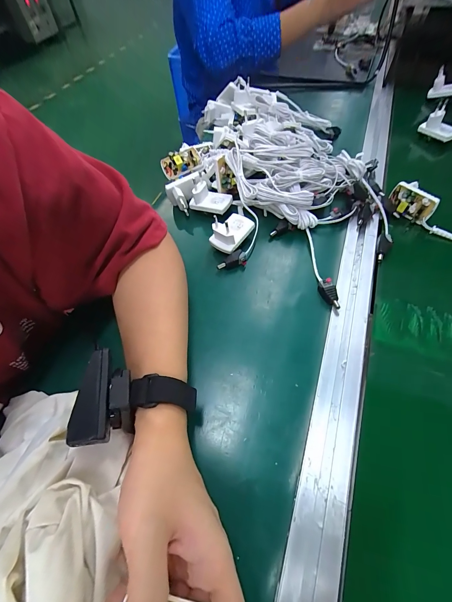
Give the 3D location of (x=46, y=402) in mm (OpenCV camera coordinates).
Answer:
(-174, 99, 267)

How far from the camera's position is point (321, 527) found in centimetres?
22.1

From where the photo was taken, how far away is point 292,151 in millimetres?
402

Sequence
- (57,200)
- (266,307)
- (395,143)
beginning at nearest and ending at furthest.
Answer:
(57,200)
(266,307)
(395,143)

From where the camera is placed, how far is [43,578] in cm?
16.0

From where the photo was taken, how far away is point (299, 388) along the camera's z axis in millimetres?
278

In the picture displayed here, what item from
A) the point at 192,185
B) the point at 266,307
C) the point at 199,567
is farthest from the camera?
the point at 192,185

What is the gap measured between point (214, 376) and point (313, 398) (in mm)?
100

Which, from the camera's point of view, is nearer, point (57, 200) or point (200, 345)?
point (57, 200)

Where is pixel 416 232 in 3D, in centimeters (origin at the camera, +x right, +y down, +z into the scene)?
(27.9, -10.0, 40.4)

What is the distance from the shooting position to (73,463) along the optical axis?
0.219 metres

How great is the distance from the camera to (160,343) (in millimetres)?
264

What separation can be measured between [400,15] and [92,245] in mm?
934

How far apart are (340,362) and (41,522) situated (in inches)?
10.94

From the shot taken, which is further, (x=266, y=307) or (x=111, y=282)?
(x=266, y=307)

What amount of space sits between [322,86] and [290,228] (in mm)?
492

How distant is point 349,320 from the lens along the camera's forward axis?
0.319 metres

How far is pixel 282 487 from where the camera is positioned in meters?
0.233

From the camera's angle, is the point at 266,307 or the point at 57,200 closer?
the point at 57,200

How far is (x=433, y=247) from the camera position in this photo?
399 millimetres

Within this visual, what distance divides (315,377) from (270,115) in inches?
18.32

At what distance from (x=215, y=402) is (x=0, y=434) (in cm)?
20.8

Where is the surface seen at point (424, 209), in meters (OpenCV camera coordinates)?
(0.274, -0.126, 0.380)
